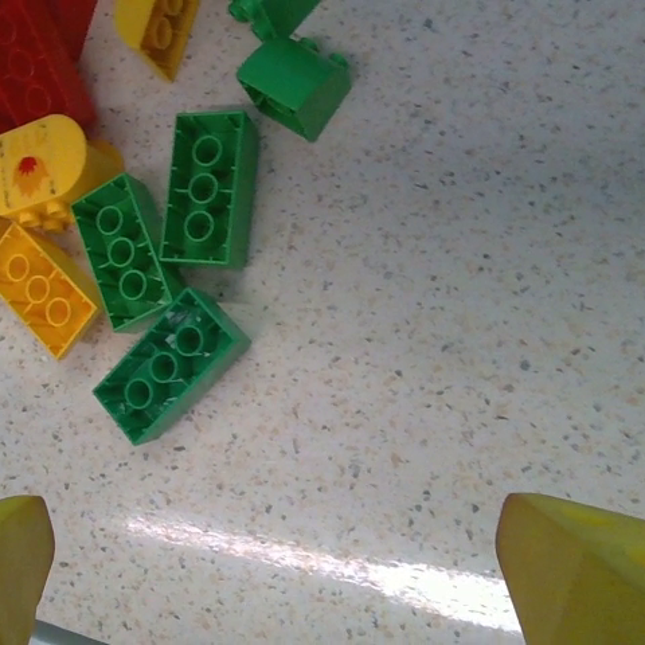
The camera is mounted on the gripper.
To move the green lego at pixel (214, 164) onto the spot where the long green plastic brick at pixel (192, 343) is, which way and how far in camera left/right, up/down and forward/back? Measure in inches.
=> Left: 0.4 in; down: 2.9 in; forward: 0.2 in
Is the measured width of the long green plastic brick at pixel (192, 343) above 3 in? True or false?
=> False
Looking at the gripper camera image, is the green lego at pixel (214, 164) narrower than 0.7 in? True or false?
=> False
